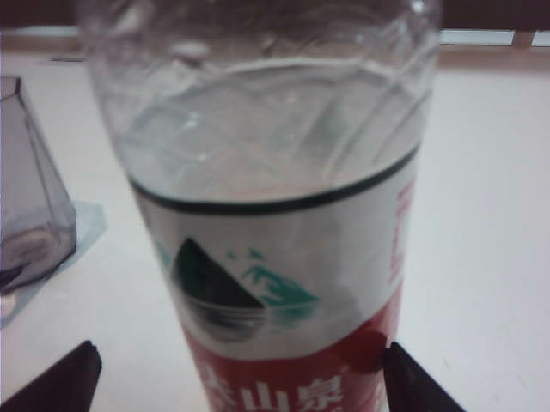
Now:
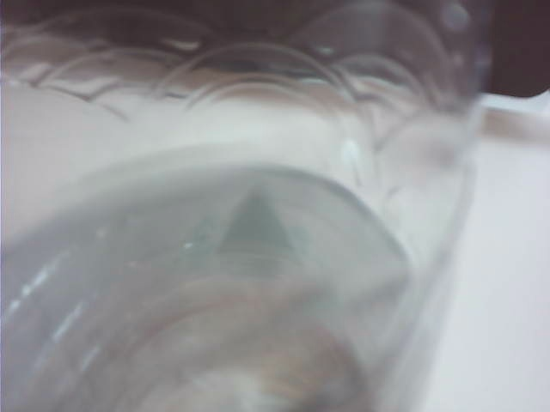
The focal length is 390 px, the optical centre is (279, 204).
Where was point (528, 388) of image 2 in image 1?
out of view
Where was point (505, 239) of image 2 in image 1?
out of view
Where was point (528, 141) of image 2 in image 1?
out of view
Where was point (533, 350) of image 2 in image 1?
out of view
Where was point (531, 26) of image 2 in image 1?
out of view
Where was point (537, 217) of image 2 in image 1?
out of view
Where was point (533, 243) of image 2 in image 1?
out of view
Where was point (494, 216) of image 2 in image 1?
out of view
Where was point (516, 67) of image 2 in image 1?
out of view
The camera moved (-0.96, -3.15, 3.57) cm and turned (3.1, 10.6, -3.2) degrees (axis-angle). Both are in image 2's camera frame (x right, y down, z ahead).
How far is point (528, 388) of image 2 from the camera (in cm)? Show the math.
Match in image 1: out of view, so can't triangulate
Depth ≈ 18.8 cm
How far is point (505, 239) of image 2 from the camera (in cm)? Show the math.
Match in image 1: out of view, so can't triangulate
Depth ≈ 28.7 cm
